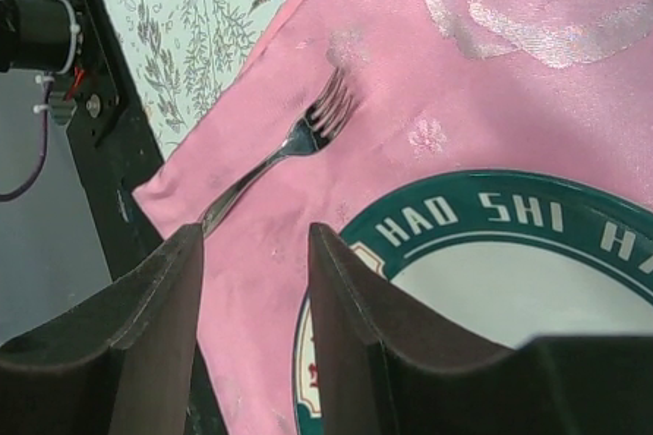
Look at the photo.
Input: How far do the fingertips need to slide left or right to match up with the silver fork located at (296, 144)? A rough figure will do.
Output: right: 2 cm
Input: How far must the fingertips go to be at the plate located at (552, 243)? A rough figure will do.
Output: ~11 cm
